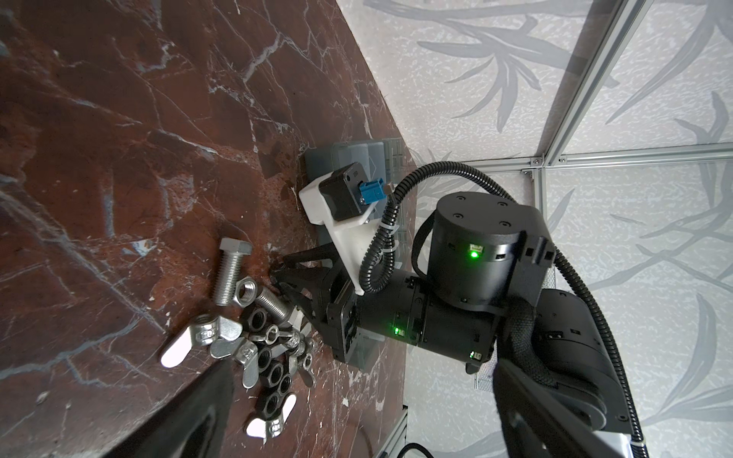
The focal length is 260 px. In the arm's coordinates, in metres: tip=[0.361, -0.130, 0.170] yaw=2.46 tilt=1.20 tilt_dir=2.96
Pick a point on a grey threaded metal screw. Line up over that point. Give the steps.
Grey threaded metal screw: at (235, 249)
Going straight down, the gripper lands at: (123, 318)
Error right in the picture ≈ 0.060 m
Error up in the picture ≈ 0.036 m
Picture right, in the arm's axes = (cos(yaw), sin(yaw)) = (cos(2.46), sin(2.46)) = (-0.777, 0.630)
Picture up, in the arm's axes = (-sin(yaw), cos(yaw)) = (-0.630, -0.777)
Move = error right * picture right + error up * picture up = 0.060 * (-0.777, 0.630) + 0.036 * (-0.630, -0.777) = (-0.069, 0.010) m
Goal = tip + move = (0.361, -0.130) + (-0.069, 0.010) = (0.292, -0.120) m
Length of the move = sqrt((-0.069)^2 + 0.010^2) = 0.070 m
Lined up before moving (within 0.02 m)? 0.070 >= 0.02, so no
